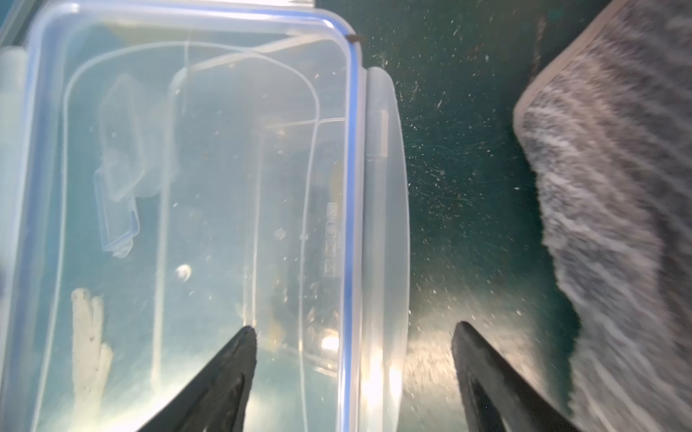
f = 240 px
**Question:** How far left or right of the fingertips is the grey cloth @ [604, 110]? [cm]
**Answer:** For the grey cloth @ [604, 110]: 12.4 cm right.

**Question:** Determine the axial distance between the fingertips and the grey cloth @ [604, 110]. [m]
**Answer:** Approximately 0.063 m.

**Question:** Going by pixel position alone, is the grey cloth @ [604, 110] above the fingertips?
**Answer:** Yes.

